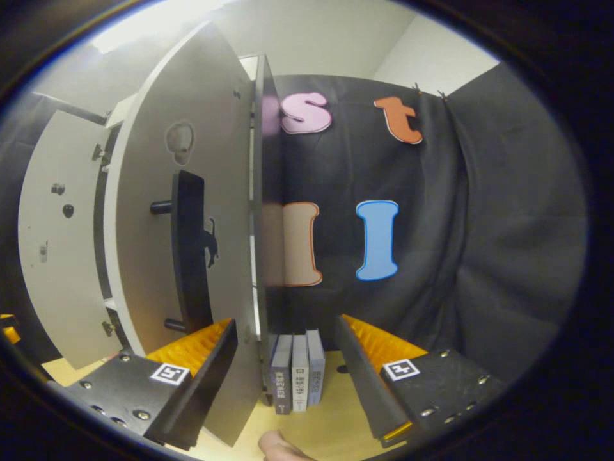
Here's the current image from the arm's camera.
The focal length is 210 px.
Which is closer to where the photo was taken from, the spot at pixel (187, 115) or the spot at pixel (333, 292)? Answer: That would be the spot at pixel (187, 115).
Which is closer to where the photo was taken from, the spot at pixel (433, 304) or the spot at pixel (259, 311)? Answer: That would be the spot at pixel (259, 311).
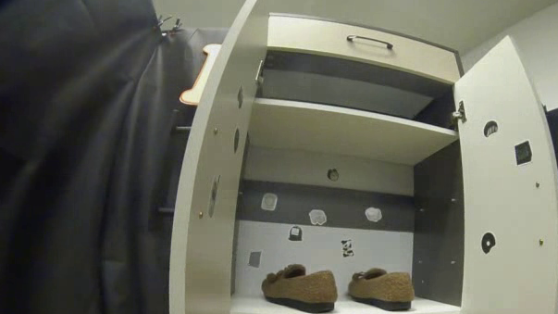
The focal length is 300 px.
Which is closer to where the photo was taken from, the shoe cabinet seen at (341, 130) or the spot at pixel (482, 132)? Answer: That would be the spot at pixel (482, 132).
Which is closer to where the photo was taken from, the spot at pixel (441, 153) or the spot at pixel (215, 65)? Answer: That would be the spot at pixel (215, 65).
